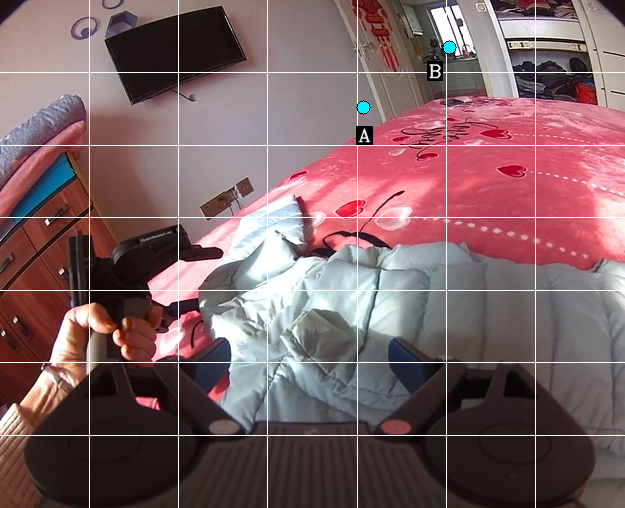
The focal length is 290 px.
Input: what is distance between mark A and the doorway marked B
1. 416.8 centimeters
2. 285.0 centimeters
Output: 1
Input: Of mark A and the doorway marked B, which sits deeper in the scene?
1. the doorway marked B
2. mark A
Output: 1
